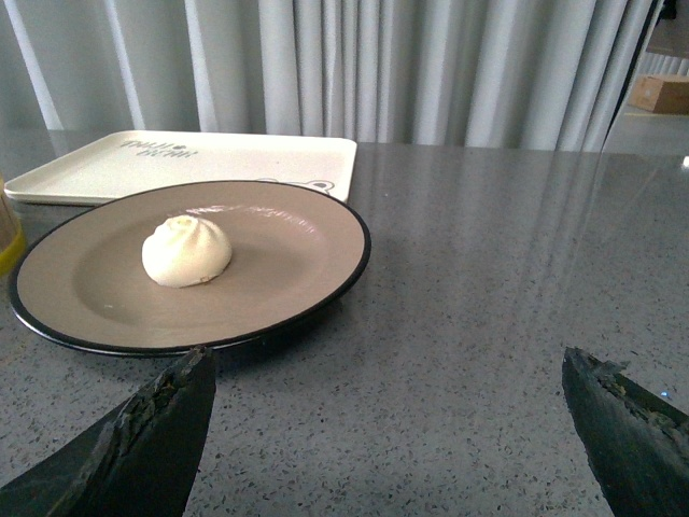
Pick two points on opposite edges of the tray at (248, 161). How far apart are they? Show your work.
Actual span ≈ 40.5 cm
Opposite edges: (32, 169), (353, 163)
Span in the image = √((353 − 32)² + (169 − 163)²) = 321 px
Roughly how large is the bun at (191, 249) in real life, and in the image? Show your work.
Actual span ≈ 5.7 cm
Opposite edges: (143, 260), (229, 241)
Span in the image = √((229 − 143)² + (260 − 241)²) = 88 px
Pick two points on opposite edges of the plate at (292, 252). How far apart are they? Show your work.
Actual span ≈ 20.7 cm
Opposite edges: (12, 290), (369, 245)
Span in the image = √((369 − 12)² + (290 − 245)²) = 360 px
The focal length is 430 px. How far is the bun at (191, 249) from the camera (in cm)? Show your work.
Distance from the camera = focal length × actual span ÷ span in the image = 430 × 5.7 ÷ 88 = 27.9 cm
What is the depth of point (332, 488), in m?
0.19
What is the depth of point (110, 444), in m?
0.07
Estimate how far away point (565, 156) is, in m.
0.65
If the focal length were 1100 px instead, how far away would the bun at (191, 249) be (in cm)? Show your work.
Distance from the camera = focal length × actual span ÷ span in the image = 1100 × 5.7 ÷ 88 = 71.2 cm
